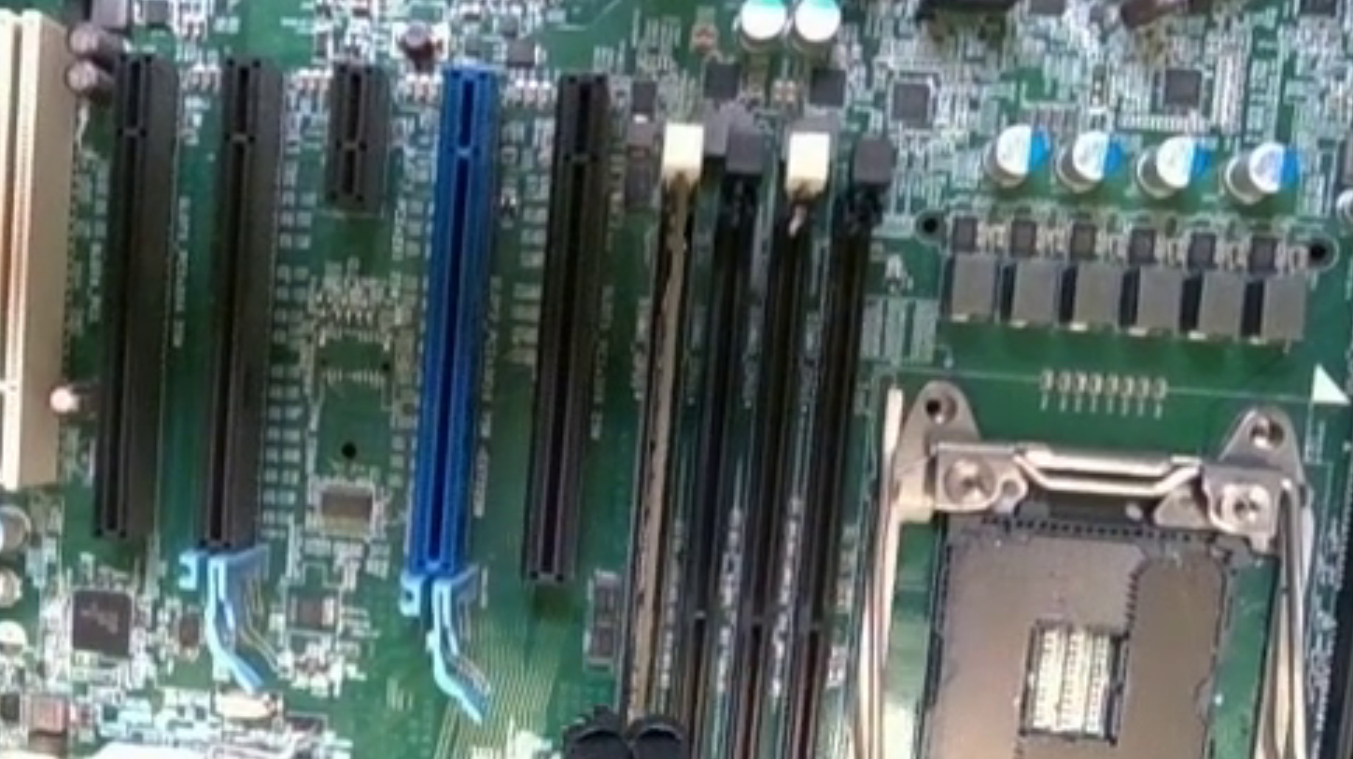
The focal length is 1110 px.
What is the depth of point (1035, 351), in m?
0.195
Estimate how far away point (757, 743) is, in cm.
20.1
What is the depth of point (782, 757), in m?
0.201
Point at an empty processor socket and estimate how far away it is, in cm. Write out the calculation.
Pixel: (1082, 659)
Endpoints: (936, 668), (1200, 696)
Apparent size = sqrt((1200 - 936)^2 + (696 - 668)^2) = 265 px
True size: about 4.7 cm
Distance = focal length * true size / apparent size = 1110 * 4.7 / 265 = 19.7 cm
